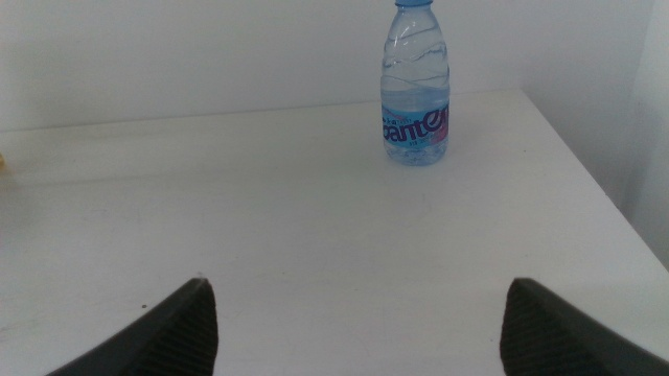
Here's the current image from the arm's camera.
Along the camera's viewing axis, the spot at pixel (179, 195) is 46.3 cm out.
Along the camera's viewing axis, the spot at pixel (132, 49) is 58.8 cm out.
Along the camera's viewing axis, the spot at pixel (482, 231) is 37.5 cm out.
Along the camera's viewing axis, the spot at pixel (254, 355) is 29.3 cm out.
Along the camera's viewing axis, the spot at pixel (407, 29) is 41.1 cm out.
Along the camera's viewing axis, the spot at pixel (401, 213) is 40.4 cm out.
